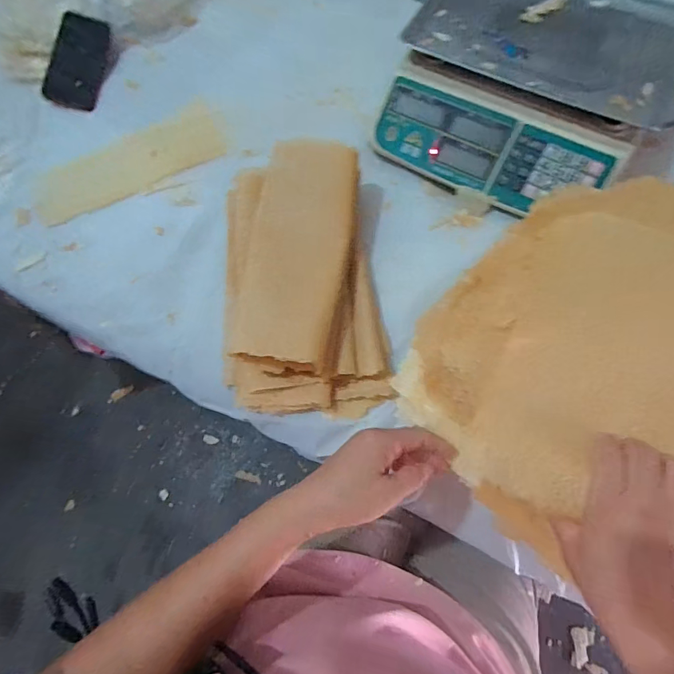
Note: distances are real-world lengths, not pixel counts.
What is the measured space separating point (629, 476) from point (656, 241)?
24.4cm

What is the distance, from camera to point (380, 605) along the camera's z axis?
423 millimetres

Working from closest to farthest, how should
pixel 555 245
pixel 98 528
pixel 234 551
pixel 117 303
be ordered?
pixel 234 551 < pixel 555 245 < pixel 117 303 < pixel 98 528

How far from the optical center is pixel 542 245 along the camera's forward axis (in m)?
0.429

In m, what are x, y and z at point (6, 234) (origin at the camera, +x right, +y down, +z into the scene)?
(-0.456, -0.141, 0.577)

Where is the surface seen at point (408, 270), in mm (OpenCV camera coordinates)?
(93, -86, 553)

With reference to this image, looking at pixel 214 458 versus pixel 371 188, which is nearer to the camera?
pixel 371 188

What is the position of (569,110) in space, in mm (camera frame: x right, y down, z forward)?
(290, -284, 528)

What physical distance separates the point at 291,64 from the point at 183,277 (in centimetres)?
42.5

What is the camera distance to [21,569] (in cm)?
101.1

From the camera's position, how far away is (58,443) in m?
1.090

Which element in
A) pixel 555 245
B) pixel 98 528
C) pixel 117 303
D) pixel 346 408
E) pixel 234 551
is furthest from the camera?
pixel 98 528

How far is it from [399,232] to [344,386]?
0.230 meters

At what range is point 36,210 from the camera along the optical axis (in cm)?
59.1

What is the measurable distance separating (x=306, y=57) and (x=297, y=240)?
424 millimetres

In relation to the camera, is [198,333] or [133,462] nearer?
[198,333]

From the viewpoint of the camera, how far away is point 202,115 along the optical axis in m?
0.658

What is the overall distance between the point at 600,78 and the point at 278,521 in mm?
628

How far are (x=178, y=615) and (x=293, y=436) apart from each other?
23.1 centimetres

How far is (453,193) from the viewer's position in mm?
585

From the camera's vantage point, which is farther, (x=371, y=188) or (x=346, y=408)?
(x=371, y=188)

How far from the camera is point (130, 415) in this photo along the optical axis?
1.094 metres
